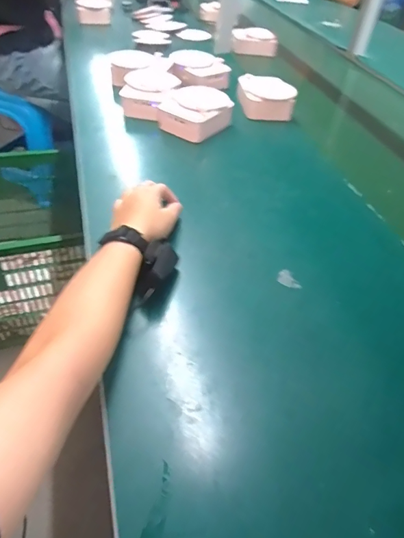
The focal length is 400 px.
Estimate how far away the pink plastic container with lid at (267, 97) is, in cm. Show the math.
Endpoints: (237, 94), (297, 94)
True size ≈ 12.7 cm
Size in the image = 297 - 237 = 60 px
Depth = focal length × true size / size in the image = 400 × 12.7 / 60 = 84.7 cm
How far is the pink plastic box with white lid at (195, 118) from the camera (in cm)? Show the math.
Endpoints: (157, 114), (232, 114)
True size ≈ 14.4 cm
Size in the image = 232 - 157 = 75 px
Depth = focal length × true size / size in the image = 400 × 14.4 / 75 = 76.8 cm
